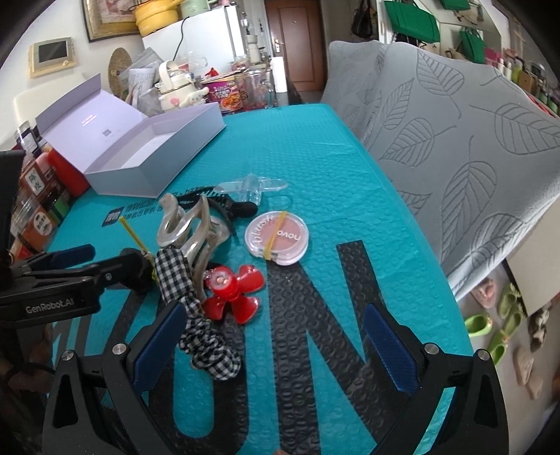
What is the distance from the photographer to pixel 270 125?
355mm

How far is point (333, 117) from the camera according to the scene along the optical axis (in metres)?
0.331

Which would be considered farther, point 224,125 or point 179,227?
point 224,125

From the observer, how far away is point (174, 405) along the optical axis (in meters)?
0.108

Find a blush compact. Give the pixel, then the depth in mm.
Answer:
(276, 238), 180 mm

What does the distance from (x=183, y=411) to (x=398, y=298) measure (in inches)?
7.03

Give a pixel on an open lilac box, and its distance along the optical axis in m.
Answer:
[153, 154], 0.246 m

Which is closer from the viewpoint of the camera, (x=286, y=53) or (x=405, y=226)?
(x=405, y=226)

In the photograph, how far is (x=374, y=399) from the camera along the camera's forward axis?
97 mm

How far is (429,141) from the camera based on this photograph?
10.53 inches

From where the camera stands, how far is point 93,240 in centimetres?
23.8

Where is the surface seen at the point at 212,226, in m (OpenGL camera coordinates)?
(-0.054, 0.010, -0.182)

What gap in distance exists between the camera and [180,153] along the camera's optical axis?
292mm

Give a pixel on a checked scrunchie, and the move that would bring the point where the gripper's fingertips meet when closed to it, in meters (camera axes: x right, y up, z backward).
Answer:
(197, 315), offset (-0.049, -0.010, 0.009)

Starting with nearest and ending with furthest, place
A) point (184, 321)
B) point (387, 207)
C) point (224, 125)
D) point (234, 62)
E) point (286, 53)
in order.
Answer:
point (184, 321) < point (387, 207) < point (224, 125) < point (234, 62) < point (286, 53)

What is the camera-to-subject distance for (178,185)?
0.915 feet

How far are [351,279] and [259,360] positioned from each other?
91mm

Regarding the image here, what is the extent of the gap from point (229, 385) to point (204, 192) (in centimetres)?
19.1

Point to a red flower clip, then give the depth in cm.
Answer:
(234, 292), 14.8 cm

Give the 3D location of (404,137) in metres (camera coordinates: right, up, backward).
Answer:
(0.241, 0.189, -0.317)

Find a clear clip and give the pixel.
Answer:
[252,187]

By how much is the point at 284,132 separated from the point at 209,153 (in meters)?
0.130
